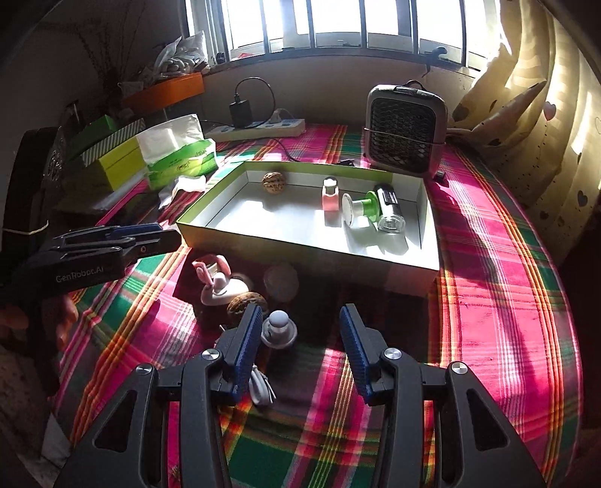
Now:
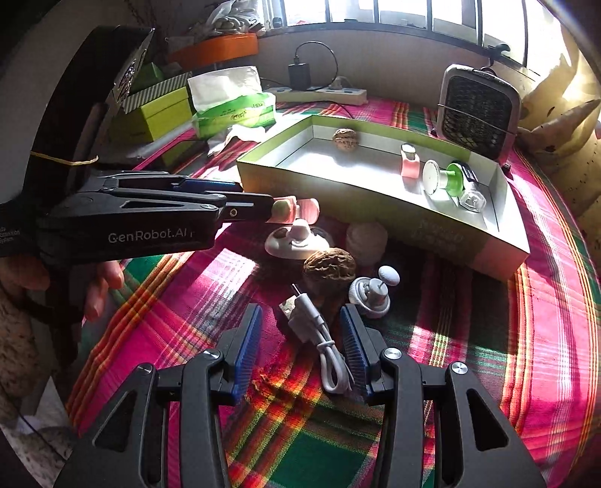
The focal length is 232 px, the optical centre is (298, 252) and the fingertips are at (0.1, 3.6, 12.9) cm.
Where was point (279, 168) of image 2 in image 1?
[208, 228]
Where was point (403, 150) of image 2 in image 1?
[324, 185]
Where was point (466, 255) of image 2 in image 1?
[378, 281]
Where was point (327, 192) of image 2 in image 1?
[246, 245]
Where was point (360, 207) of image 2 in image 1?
[276, 253]
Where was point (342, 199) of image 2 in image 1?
[259, 249]
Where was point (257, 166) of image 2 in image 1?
[191, 226]
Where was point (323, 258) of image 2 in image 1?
[239, 303]
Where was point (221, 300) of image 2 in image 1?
[175, 340]
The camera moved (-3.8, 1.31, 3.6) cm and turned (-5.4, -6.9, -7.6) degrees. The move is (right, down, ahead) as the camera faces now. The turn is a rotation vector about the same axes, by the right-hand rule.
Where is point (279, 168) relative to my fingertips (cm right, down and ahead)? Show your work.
Match in image 1: (208, 228)
Lens distortion: too large to triangulate
Depth by eye ≈ 16.6 cm
Right of the camera ≈ -1.4 cm
Down from the camera ≈ -6.3 cm
Offset = (right, down, depth) - fingertips = (-1.4, -6.3, 16.6) - (0.1, 3.6, 12.9) = (-1.5, -9.9, 3.7) cm
If I closed now, would that point be between the fingertips? no
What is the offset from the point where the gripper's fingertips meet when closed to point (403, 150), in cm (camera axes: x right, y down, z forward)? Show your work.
Match in image 1: (324, 185)
Lens distortion: too large to triangulate
Depth by eye ≈ 20.6 cm
Right of the camera ≈ 10.9 cm
Down from the camera ≈ -10.5 cm
Offset = (right, down, depth) - fingertips = (10.9, -10.5, 20.6) - (0.1, 3.6, 12.9) = (10.8, -14.1, 7.7) cm
If I closed now, would that point be between the fingertips? no
